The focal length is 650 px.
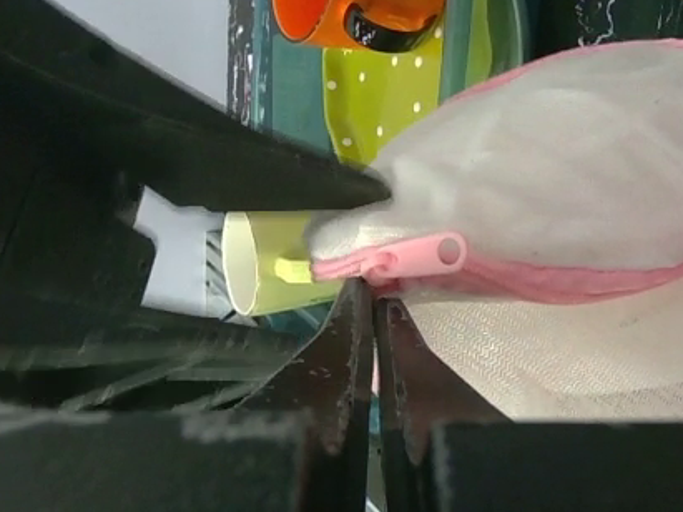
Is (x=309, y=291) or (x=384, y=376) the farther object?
(x=309, y=291)

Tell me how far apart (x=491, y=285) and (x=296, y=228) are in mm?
338

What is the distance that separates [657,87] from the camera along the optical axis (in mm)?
162

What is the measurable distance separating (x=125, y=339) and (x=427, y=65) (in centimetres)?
32.5

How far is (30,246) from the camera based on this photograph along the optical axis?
0.168 m

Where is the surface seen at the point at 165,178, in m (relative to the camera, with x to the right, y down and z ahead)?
(-0.050, -0.022, 0.188)

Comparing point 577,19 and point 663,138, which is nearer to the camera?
point 663,138

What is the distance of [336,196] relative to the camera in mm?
178

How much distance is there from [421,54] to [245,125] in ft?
0.935

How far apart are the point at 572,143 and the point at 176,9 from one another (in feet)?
2.482

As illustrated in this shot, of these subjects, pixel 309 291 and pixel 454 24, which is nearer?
pixel 454 24

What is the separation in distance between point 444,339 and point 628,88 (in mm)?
82

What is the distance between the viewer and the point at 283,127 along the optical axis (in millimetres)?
526

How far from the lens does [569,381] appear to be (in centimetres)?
16.8

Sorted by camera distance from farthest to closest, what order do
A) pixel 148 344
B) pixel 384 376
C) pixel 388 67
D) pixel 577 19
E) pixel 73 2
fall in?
pixel 73 2 > pixel 388 67 > pixel 577 19 > pixel 148 344 > pixel 384 376

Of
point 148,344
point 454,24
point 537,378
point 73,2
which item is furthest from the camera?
point 73,2

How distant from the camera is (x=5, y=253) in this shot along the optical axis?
161mm

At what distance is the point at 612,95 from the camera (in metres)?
0.163

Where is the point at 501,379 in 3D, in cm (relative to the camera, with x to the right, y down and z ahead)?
(4.2, 3.3, 17.1)

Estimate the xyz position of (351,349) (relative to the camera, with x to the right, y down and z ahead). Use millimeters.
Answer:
(2, 15, 104)

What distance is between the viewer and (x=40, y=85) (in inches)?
6.01

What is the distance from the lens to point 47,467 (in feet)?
0.114

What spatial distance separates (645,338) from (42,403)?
153mm
